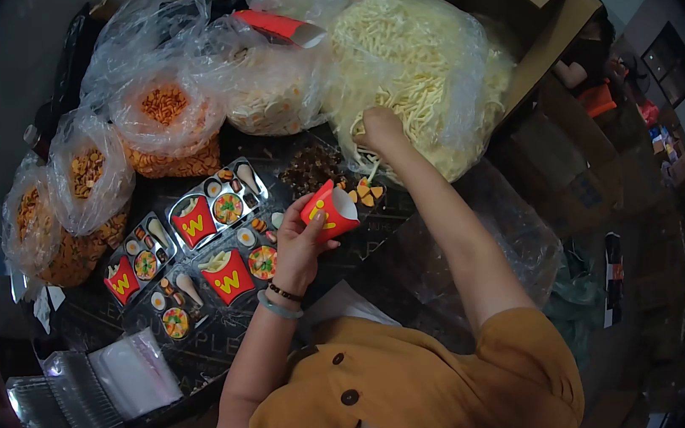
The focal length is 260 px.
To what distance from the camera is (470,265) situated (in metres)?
0.31

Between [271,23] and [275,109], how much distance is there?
193 mm

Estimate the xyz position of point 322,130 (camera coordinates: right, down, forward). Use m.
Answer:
(-0.045, -0.194, 0.584)

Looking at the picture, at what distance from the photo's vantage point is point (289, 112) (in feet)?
1.49

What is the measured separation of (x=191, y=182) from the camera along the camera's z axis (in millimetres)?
464

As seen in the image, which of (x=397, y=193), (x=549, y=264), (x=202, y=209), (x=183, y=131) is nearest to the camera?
(x=183, y=131)

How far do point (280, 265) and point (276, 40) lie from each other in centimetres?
46.5

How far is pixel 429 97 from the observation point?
461 mm

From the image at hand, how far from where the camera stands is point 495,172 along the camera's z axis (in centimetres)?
81.0

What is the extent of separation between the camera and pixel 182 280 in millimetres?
385

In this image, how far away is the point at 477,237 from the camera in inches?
12.21

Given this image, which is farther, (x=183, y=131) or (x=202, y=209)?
(x=202, y=209)

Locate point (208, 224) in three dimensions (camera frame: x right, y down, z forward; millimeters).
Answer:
(-239, 19, 422)

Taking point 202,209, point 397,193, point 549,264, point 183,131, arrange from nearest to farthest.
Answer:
point 183,131, point 202,209, point 397,193, point 549,264

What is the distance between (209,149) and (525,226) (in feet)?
3.39

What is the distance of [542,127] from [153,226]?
1.19m

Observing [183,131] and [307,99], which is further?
[307,99]

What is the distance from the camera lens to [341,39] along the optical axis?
439 millimetres

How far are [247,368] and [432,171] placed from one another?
0.40m

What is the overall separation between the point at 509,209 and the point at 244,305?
0.91m

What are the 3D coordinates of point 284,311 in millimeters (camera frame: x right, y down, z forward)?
(-77, 129, 321)

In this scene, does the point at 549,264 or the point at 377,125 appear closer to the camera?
the point at 377,125

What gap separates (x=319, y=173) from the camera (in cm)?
47.5
